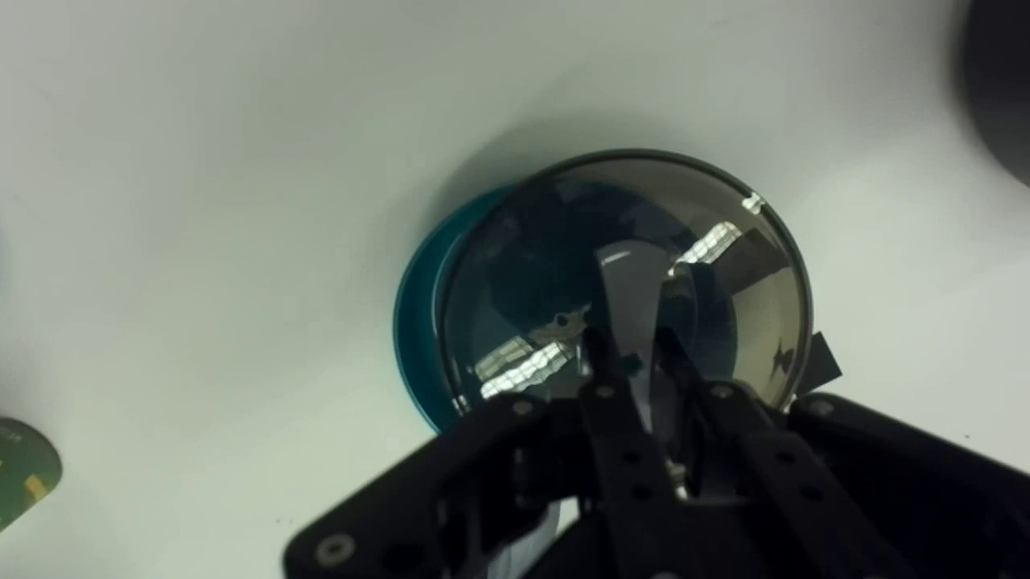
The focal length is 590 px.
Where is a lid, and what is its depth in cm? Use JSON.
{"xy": [645, 210], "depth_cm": 18.4}
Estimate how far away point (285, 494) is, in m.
0.27
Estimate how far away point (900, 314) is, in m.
0.21
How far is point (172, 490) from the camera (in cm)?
27.4
